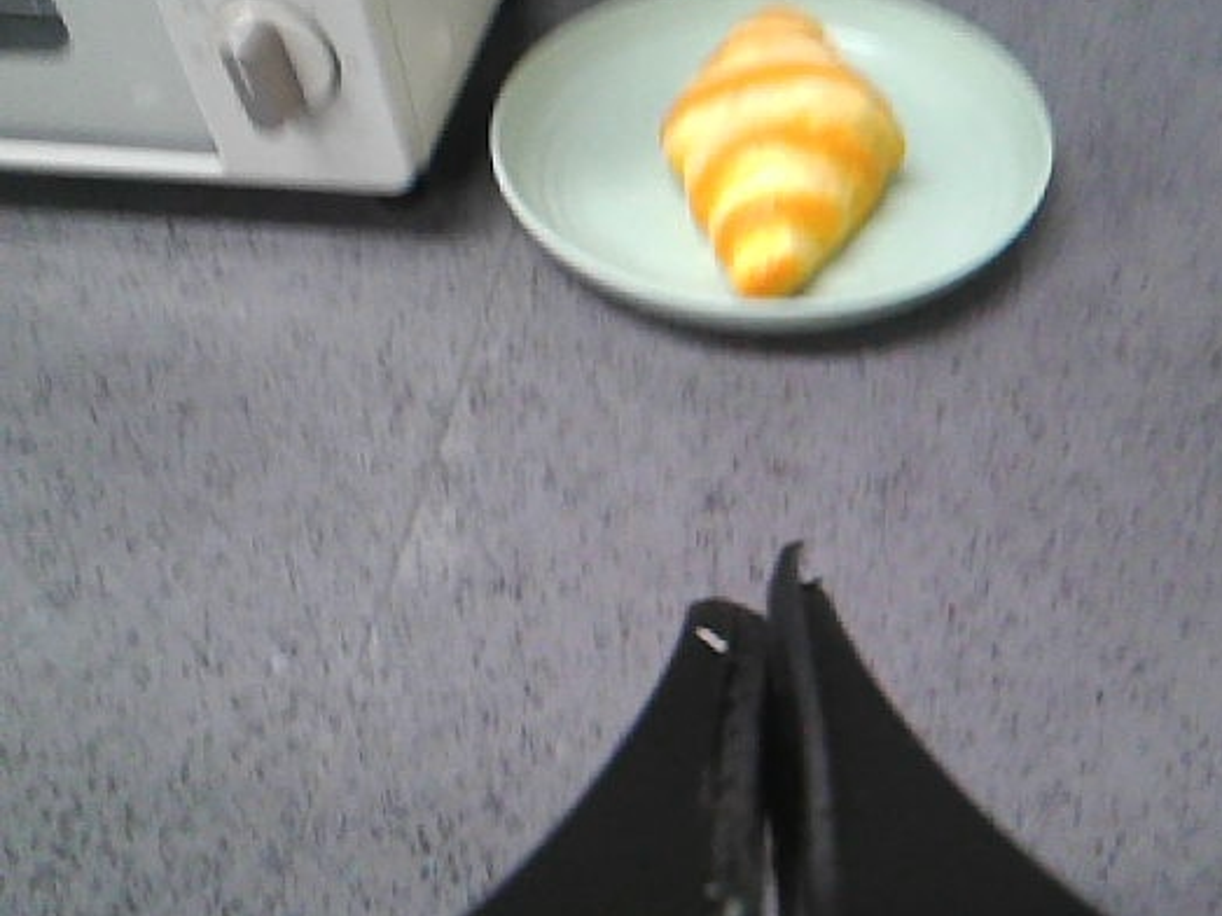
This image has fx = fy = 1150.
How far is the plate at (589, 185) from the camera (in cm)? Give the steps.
True span ≈ 19.0 cm
Edges: (494, 153), (1050, 153)
Span in pixels = 1050 - 494 = 556 px
Depth = focal length * true span / span in pixels = 1150 * 19.0 / 556 = 39.3 cm
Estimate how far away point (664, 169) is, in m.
0.42
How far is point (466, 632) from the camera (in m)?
0.30
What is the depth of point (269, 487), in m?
0.33
